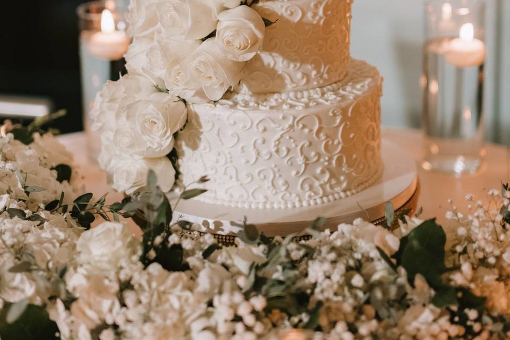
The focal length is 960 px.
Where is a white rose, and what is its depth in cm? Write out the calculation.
Pixel: (149, 126)
Opposite edges: (115, 147), (184, 103)
Apparent size = sqrt((184 - 115)**2 + (147 - 103)**2) = 82 px
Actual size ~ 10.3 cm
Distance = focal length * actual size / apparent size = 960 * 10.3 / 82 = 120.6 cm
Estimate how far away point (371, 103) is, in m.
1.267
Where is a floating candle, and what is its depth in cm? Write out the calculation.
Pixel: (108, 40)
Opposite edges: (107, 9), (109, 59)
Apparent size = sqrt((109 - 107)**2 + (59 - 9)**2) = 50 px
Actual size ~ 8.6 cm
Distance = focal length * actual size / apparent size = 960 * 8.6 / 50 = 165.1 cm
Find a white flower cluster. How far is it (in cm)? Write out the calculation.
Pixel: (136, 132)
Opposite edges: (133, 76), (141, 186)
Apparent size = sqrt((141 - 133)**2 + (186 - 76)**2) = 110 px
Actual size ~ 14.3 cm
Distance = focal length * actual size / apparent size = 960 * 14.3 / 110 = 124.8 cm
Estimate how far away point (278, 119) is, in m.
1.195
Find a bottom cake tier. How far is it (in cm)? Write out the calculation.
Pixel: (287, 144)
Opposite edges: (179, 165), (380, 125)
Apparent size = sqrt((380 - 179)**2 + (165 - 125)**2) = 205 px
Actual size ~ 26.3 cm
Distance = focal length * actual size / apparent size = 960 * 26.3 / 205 = 123.2 cm
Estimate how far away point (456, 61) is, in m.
1.562
